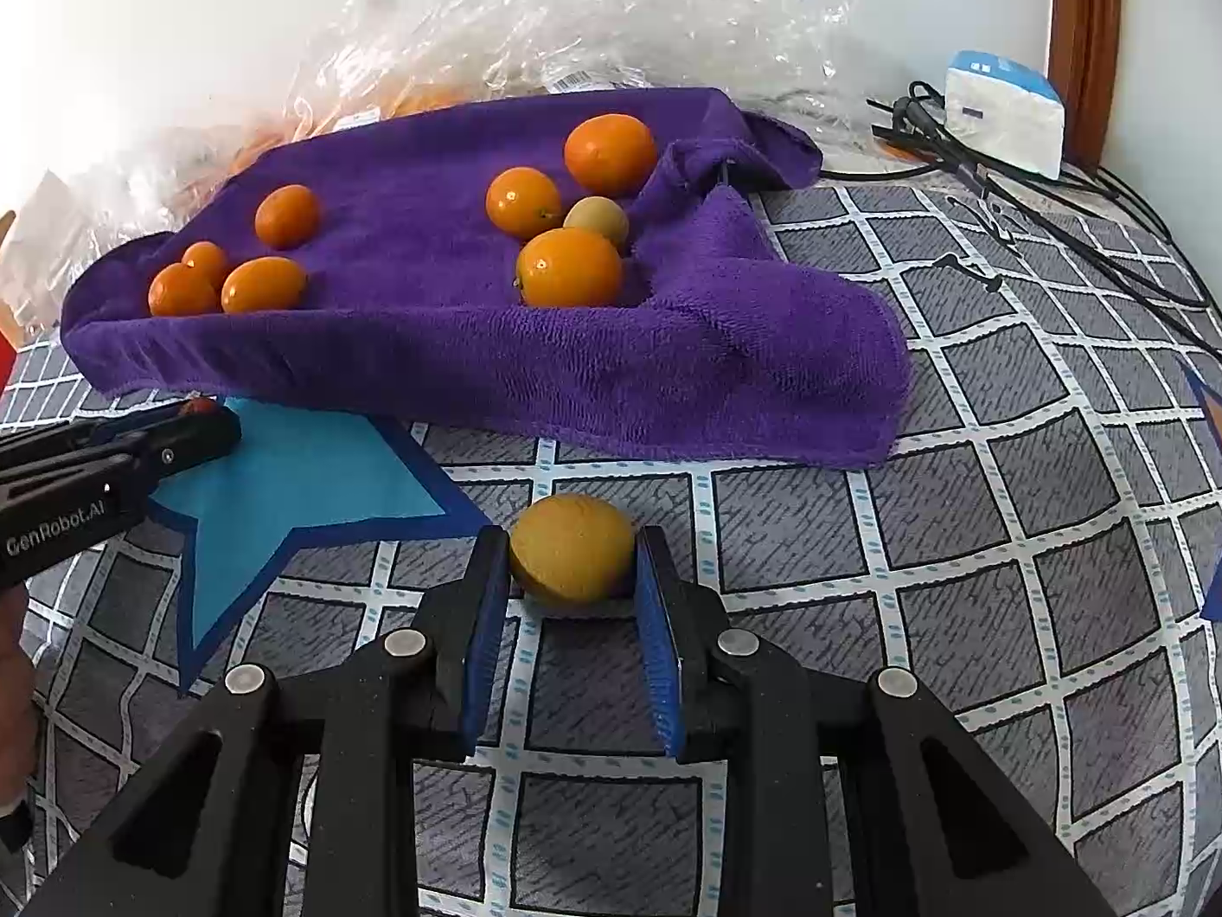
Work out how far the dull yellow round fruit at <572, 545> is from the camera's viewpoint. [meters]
The camera is 0.108 meters from the dull yellow round fruit at <572, 545>.
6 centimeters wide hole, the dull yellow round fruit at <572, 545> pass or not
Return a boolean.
True
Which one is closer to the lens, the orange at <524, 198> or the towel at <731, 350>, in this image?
It looks like the towel is nearer.
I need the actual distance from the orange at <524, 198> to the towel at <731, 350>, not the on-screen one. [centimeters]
I'd say 12.2 centimeters.
